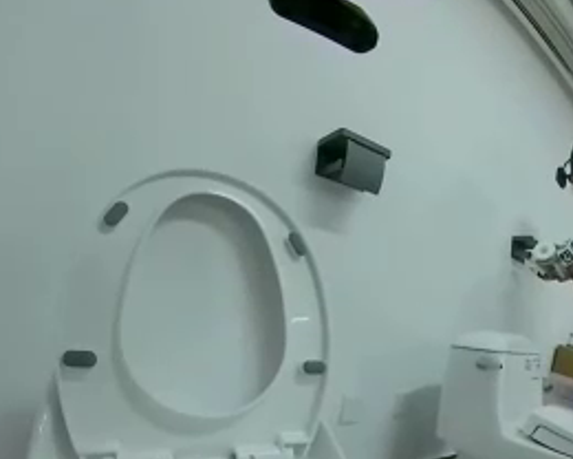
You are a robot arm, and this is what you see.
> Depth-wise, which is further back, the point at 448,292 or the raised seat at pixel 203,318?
the point at 448,292
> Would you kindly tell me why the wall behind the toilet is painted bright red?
The wall isn't bright red; it is a plain, pale white.
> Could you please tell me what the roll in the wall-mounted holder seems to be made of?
Paper, by the look of it
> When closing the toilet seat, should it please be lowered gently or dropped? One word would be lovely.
Gently
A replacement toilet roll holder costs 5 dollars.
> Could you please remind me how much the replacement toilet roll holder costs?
5 dollars
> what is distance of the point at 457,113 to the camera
1.267 metres
